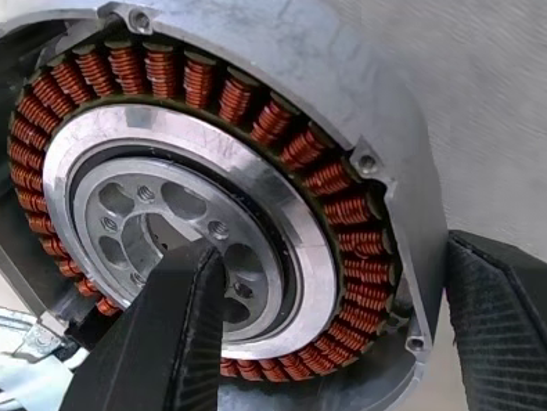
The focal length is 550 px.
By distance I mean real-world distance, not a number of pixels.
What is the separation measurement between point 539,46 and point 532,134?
16 mm

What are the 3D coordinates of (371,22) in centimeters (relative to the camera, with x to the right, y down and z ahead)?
(1.7, -3.2, 9.6)

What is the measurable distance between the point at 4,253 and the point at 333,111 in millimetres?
86

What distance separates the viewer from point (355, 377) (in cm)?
11.6

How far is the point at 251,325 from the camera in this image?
10.9 centimetres

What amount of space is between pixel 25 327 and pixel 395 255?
8.6 cm

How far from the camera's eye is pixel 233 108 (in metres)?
0.08

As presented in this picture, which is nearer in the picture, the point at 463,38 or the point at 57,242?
the point at 463,38

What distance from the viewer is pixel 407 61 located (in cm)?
9.7

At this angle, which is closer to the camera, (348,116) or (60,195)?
(348,116)

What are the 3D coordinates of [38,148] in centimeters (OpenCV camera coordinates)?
(-4.7, -1.1, 10.9)

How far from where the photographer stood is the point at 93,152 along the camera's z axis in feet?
0.33

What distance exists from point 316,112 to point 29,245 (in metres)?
0.08

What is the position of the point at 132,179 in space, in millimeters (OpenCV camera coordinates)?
(-26, -5, 100)

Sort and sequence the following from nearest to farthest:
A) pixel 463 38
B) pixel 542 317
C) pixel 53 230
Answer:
pixel 542 317 → pixel 463 38 → pixel 53 230

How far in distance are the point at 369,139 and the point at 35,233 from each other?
0.08m

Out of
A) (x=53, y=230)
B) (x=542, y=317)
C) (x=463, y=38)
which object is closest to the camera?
(x=542, y=317)

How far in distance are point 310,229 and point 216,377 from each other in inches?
1.11

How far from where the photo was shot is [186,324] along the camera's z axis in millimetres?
72

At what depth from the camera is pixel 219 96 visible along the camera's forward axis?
8.6 cm

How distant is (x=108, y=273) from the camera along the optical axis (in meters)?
0.12

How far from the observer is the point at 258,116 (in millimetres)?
86

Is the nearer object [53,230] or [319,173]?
[319,173]
